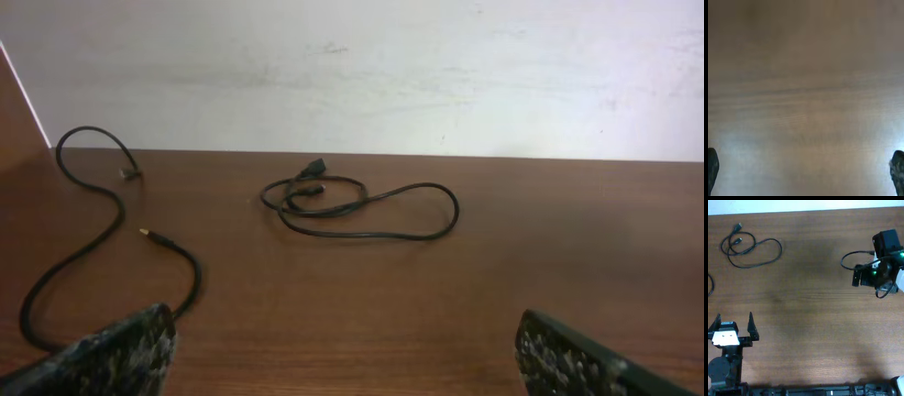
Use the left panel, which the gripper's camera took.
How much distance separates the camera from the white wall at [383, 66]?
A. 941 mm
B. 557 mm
B. 557 mm

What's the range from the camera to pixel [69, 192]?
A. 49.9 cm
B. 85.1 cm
A. 49.9 cm

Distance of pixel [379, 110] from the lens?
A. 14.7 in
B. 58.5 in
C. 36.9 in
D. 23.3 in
D. 23.3 in

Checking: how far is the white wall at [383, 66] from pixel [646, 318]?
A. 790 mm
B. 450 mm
B. 450 mm

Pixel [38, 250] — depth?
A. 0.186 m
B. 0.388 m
B. 0.388 m

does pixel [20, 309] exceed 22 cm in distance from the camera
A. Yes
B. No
A. Yes

